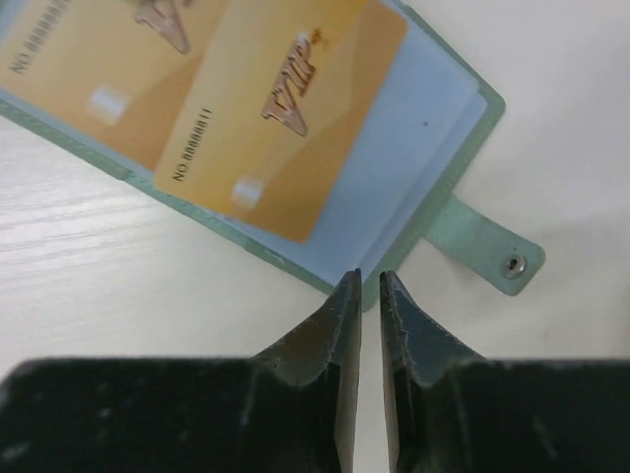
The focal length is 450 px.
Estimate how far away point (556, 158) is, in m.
0.201
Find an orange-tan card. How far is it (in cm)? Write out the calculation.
Location: (298, 56)
Edges: (202, 62), (359, 129)
Size in the image = sqrt((359 - 202)^2 + (129 - 62)^2) = 171 px
Actual size ≈ 5.4 cm
Distance = focal length * actual size / size in the image = 450 * 5.4 / 171 = 14.2 cm
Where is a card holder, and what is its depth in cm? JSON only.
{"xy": [387, 210], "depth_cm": 17.1}
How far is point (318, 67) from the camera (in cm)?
14.5
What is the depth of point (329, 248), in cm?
16.5
